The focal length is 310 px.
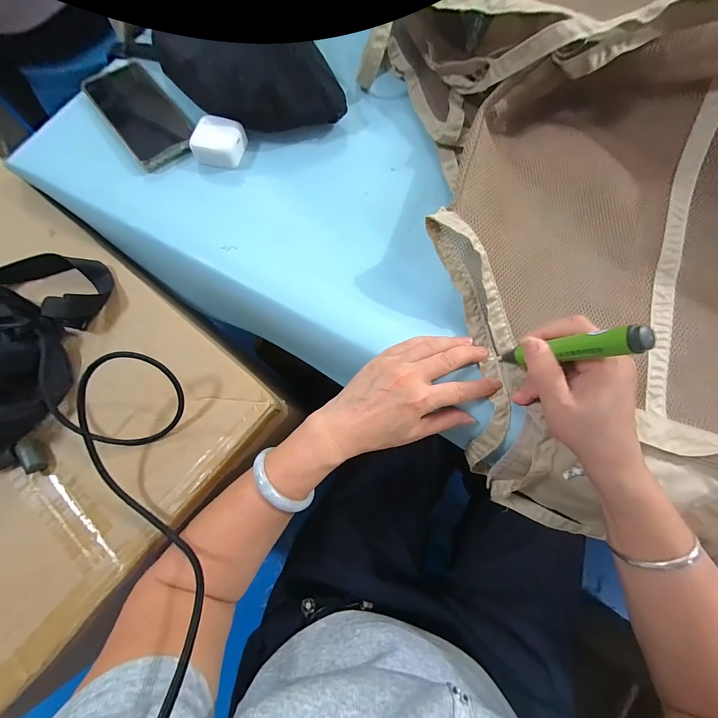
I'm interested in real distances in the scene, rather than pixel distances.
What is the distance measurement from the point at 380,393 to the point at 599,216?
317 mm

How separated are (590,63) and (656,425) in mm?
360

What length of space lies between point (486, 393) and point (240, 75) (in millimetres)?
426

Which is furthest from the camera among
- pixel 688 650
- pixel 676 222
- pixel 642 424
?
pixel 676 222

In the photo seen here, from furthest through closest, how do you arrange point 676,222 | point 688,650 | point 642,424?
point 676,222 → point 642,424 → point 688,650

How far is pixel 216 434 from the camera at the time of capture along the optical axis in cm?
31.4

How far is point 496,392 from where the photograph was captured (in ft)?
0.976

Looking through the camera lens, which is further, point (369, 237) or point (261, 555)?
point (369, 237)

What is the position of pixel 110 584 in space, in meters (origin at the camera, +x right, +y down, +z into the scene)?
(-0.222, 0.200, 0.274)

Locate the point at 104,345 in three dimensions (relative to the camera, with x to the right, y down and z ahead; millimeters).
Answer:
(-284, -15, 343)

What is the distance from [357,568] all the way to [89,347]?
1.352 ft

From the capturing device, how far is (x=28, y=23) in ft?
2.195

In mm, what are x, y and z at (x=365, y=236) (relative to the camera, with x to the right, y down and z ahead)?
(8, -137, 345)

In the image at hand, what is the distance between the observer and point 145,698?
0.557 feet

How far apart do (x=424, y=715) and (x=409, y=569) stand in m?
0.226

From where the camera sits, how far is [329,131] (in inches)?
15.04

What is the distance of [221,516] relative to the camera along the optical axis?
0.888ft

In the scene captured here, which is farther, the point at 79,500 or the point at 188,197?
the point at 188,197

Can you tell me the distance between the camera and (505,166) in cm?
33.3

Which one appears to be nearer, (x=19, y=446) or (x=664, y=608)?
(x=664, y=608)

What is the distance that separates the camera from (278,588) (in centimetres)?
41.1

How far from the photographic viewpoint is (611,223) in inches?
13.27

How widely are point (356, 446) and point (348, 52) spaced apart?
509 mm
